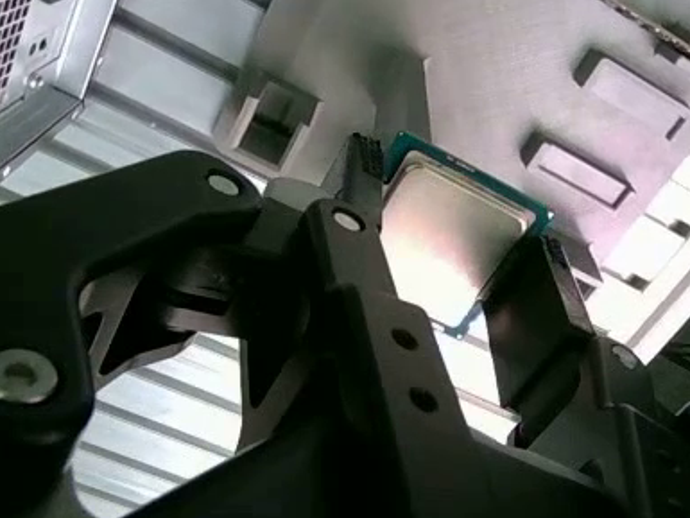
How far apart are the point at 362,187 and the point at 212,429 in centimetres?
37.8

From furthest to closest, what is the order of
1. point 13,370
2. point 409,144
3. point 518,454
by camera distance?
point 409,144, point 518,454, point 13,370

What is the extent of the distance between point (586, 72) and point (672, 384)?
1.308 m

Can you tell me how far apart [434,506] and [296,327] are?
0.148 ft

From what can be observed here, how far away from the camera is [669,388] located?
145.5cm

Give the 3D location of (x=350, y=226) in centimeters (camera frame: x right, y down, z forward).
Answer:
(0.1, -0.5, 11.3)

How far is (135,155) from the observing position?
38.0 centimetres

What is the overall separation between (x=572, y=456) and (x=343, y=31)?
27.2 cm

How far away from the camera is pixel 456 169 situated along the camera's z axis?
0.460 feet

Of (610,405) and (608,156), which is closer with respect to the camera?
(610,405)

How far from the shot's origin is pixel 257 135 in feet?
1.108

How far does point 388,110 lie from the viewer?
0.307 metres

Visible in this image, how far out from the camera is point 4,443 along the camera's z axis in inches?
2.48

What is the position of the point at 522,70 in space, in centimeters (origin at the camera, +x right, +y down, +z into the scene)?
(8.6, -9.1, 33.8)

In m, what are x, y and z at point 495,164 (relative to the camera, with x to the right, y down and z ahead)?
(0.078, -0.049, 0.362)

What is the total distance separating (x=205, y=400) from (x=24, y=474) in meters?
0.409

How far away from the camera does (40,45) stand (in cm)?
31.3

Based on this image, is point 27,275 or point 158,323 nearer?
point 27,275

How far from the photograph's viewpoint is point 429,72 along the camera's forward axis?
0.341 metres

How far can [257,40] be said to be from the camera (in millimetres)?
340

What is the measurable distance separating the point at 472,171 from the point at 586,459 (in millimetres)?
65

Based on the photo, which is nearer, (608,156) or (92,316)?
(92,316)

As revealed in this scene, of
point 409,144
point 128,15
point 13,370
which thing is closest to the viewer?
point 13,370
